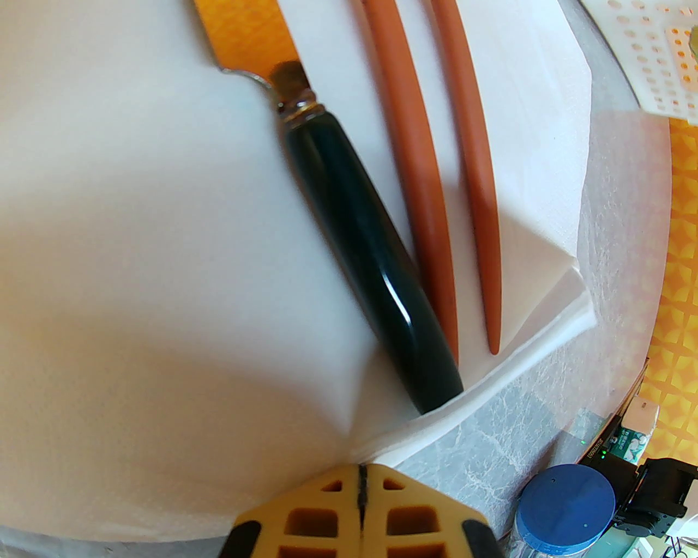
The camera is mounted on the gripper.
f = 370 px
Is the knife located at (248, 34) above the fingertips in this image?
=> yes
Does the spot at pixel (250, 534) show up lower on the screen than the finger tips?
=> yes
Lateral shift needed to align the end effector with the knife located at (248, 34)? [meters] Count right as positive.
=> -0.012
